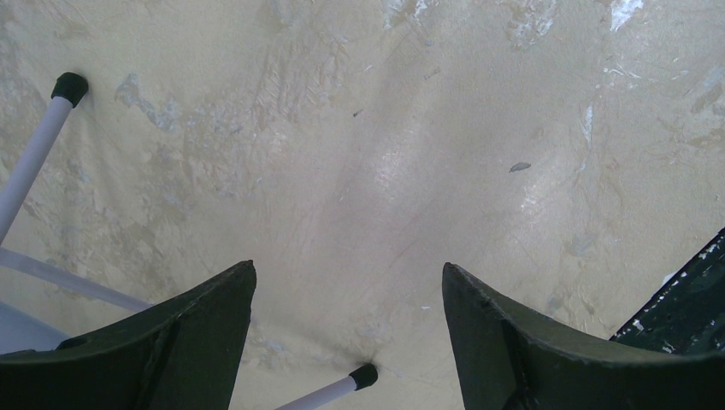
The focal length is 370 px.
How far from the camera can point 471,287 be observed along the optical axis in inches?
4.34

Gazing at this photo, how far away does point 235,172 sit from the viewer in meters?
0.32

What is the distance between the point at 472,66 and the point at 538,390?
224mm

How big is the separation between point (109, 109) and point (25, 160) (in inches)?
3.04

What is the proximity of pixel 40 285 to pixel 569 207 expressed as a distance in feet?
1.91

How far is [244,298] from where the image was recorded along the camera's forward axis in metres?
0.13

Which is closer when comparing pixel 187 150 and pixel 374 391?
pixel 187 150

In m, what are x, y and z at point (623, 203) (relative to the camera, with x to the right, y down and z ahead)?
(0.181, -0.003, 0.258)

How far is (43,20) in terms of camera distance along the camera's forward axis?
30.1 cm

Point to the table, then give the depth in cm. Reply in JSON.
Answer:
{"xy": [385, 154], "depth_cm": 28.2}

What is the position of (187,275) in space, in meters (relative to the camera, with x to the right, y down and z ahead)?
(-0.188, 0.070, 0.380)

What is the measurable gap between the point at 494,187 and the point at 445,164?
40 millimetres

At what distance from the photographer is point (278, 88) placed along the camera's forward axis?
28.0 cm

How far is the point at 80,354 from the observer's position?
61mm

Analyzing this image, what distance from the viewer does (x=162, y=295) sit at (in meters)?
0.40

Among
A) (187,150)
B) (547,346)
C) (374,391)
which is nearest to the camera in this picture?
(547,346)

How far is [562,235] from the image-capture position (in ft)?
0.91

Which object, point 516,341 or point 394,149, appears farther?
point 394,149
